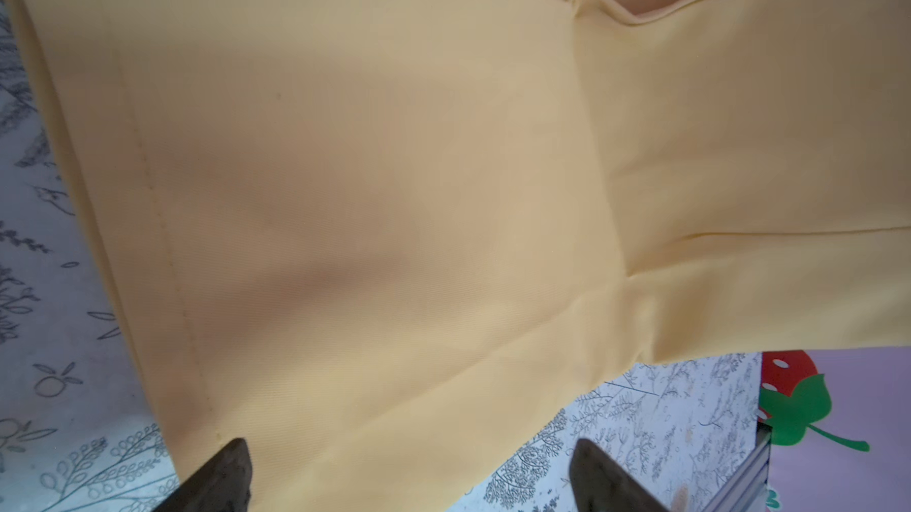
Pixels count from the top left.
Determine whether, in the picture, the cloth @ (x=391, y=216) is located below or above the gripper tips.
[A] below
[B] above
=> B
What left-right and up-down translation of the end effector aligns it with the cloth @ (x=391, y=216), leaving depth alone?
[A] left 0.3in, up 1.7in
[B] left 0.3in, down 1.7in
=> A
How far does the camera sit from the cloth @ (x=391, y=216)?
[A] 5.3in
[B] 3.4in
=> A
